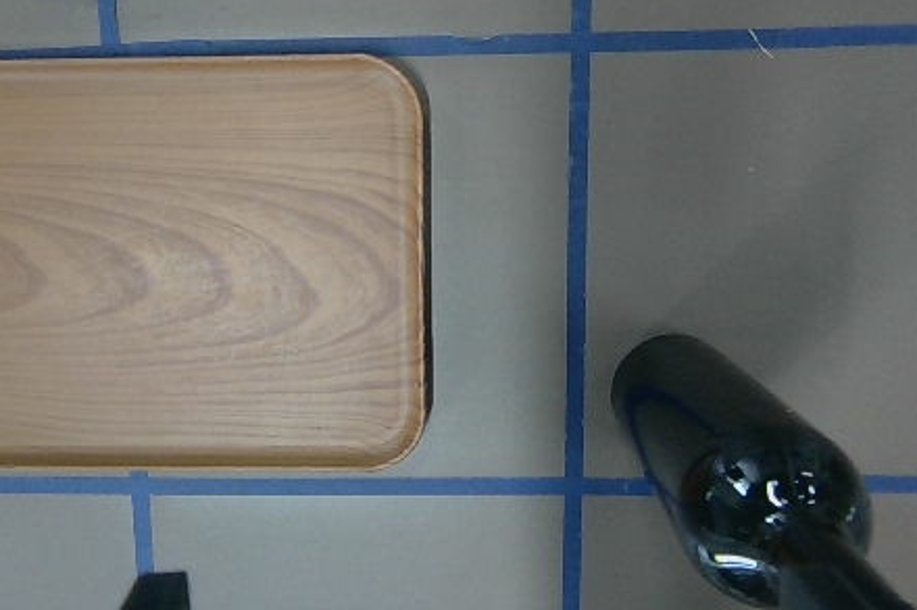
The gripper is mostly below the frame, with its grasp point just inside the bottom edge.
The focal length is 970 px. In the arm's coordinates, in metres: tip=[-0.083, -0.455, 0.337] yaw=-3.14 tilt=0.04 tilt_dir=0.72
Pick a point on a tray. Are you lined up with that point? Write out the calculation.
Tray: at (128, 263)
Where the gripper would land: (454, 259)
Gap right in the picture ≈ -0.175 m
Gap up in the picture ≈ 0.000 m
Picture right, in the arm's axes = (cos(yaw), sin(yaw)) = (cos(-3.14), sin(-3.14)) = (-1.000, -0.002)
Picture up, in the arm's axes = (-sin(yaw), cos(yaw)) = (0.002, -1.000)
Move = gap right × picture right + gap up × picture up = -0.175 × (-1.000, -0.002) + 0.000 × (0.002, -1.000) = (0.175, 0.000) m
Target = tip + move = (-0.083, -0.455) + (0.175, 0.000) = (0.092, -0.455) m
Length of the move = √(0.175² + 0.000²) = 0.175 m
Lined up (within 0.02 m)? 0.175 ≥ 0.02, so no
